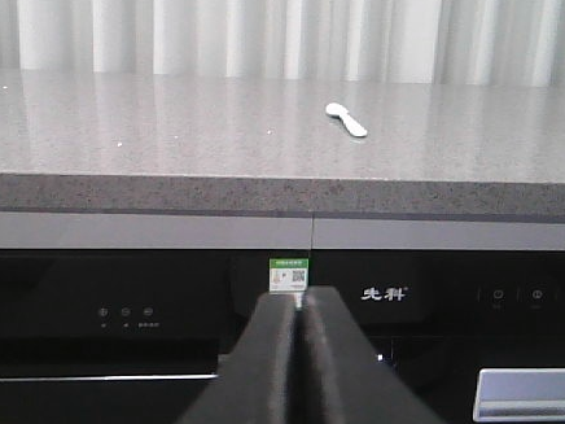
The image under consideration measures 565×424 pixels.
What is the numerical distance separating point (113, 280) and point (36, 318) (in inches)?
3.72

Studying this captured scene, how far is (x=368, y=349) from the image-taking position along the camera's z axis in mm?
94

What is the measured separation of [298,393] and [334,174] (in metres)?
0.57

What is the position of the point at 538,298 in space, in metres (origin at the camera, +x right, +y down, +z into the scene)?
(0.286, 0.097, 0.726)

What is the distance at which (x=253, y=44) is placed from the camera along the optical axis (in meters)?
1.26

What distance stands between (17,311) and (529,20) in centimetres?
108.2

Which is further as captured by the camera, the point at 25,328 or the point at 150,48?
the point at 150,48

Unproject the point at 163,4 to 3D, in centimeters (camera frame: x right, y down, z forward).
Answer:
(-22.6, -39.7, 121.5)

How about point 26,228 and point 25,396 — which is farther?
point 25,396

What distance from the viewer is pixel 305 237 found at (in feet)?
2.25

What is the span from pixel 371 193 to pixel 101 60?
77.4cm

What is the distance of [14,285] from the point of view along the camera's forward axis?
0.71 meters

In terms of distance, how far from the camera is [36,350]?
738 mm

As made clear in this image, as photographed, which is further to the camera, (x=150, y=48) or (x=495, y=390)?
(x=150, y=48)

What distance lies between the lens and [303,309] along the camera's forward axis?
112 millimetres

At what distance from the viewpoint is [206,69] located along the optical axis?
4.178ft

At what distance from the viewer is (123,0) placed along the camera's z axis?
4.013 feet

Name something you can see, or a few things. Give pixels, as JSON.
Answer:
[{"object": "spoon", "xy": [346, 119]}]
